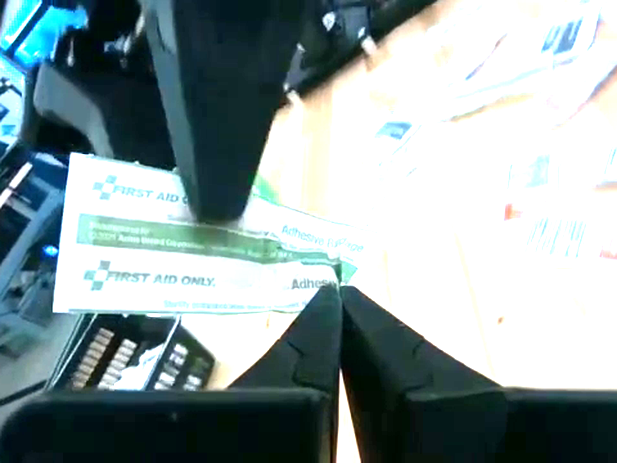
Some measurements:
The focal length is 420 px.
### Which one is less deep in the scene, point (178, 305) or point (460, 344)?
Point (178, 305)

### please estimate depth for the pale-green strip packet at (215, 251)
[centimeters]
10.7 cm

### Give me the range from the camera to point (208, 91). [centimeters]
9.8 cm

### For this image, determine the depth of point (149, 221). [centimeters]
9.9 cm

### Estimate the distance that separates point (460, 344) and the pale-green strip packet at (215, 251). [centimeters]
15.0 cm

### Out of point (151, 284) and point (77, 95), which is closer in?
Point (151, 284)

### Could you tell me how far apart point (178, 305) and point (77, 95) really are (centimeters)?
8.6 cm

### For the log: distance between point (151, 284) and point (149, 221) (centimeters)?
1.5 cm

